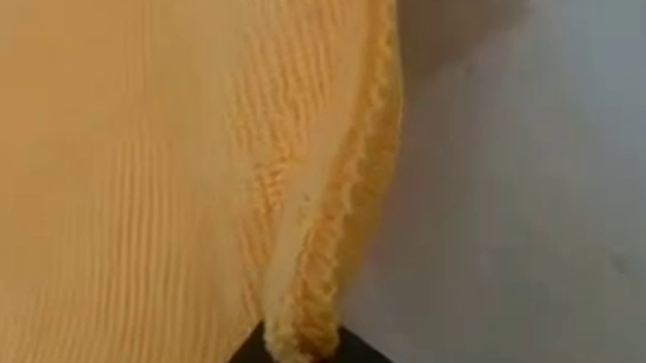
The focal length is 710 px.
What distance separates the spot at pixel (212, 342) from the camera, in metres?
Looks like 0.123 metres.
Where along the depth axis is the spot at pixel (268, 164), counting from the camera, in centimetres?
Maybe 12.2 centimetres.
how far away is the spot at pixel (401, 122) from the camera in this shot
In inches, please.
Somewhere near 4.8 inches.
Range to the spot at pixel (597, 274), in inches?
It's roughly 4.4 inches from the lens.
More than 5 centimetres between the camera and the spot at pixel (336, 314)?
yes
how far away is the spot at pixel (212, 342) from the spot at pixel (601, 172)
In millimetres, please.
Looks like 69 millimetres.
